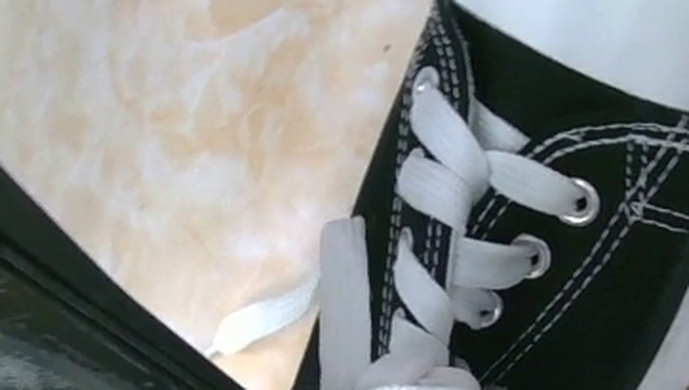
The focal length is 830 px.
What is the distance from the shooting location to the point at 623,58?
0.492ft

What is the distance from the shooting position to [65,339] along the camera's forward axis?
0.114 metres

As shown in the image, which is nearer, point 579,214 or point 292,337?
point 579,214

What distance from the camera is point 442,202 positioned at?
6.35 inches

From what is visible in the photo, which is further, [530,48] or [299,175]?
[299,175]

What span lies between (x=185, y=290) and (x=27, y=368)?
0.173m

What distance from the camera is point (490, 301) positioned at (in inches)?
6.58

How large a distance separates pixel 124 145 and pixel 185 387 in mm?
208

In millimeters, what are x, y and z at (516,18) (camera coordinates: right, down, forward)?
(34, -35, 163)

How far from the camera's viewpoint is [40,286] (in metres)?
0.118

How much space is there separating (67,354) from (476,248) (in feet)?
0.257

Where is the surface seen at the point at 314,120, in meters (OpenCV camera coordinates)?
(-0.008, -0.021, 0.254)

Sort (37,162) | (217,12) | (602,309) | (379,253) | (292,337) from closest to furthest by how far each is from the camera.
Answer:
(602,309) < (379,253) < (292,337) < (217,12) < (37,162)

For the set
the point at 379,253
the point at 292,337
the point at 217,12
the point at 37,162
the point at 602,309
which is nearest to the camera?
the point at 602,309

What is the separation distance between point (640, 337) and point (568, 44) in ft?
0.191

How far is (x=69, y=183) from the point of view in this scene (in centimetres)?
33.8

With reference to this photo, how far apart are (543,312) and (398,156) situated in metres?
0.049

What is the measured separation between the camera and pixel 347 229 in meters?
0.185

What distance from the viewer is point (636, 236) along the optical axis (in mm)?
150

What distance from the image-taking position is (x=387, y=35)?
0.786ft

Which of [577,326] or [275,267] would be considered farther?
[275,267]

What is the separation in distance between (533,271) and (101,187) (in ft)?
0.666

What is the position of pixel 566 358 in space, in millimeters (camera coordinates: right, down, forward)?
(45, 33, 161)
